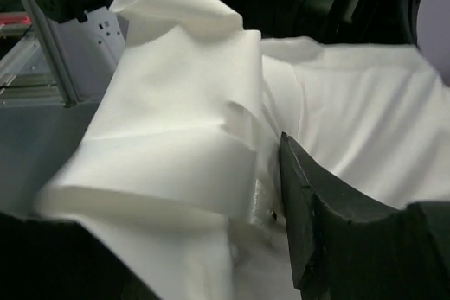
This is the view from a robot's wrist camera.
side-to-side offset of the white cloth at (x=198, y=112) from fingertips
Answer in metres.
left 0.012 m
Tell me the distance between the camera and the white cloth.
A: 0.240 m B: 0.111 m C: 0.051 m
B
